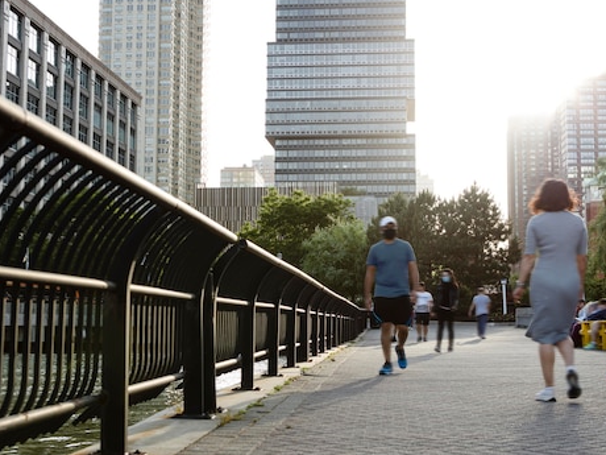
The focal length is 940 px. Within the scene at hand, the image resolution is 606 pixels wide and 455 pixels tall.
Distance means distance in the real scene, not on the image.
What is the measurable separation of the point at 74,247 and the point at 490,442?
2.61 meters

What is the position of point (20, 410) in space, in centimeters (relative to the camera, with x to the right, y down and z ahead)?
(-104, 68, 350)

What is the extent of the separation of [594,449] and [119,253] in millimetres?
2670

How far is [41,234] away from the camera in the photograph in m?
3.49

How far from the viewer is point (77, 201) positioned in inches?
145

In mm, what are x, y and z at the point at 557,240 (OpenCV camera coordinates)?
(2044, 105, 7459)

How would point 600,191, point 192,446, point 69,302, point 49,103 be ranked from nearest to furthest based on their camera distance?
point 69,302
point 192,446
point 600,191
point 49,103

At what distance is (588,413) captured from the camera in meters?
6.57

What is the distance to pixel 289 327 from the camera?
1163cm

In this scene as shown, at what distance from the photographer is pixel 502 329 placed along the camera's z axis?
46320 millimetres

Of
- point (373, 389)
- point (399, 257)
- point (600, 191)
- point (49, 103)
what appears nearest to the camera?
point (373, 389)

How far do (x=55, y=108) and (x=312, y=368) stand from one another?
238 ft

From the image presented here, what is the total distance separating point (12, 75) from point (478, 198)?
36.7 m

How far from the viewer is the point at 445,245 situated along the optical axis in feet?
233

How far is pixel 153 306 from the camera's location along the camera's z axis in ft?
16.8

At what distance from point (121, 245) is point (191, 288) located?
1559mm

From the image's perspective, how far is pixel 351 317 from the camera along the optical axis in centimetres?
2793

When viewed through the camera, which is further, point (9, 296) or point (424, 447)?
point (424, 447)

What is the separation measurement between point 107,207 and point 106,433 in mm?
1104

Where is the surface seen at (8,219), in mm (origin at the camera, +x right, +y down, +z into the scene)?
(-972, -26, 3136)

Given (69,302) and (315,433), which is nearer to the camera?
(69,302)

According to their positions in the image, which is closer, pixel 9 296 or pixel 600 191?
pixel 9 296

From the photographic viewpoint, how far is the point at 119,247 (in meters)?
4.36
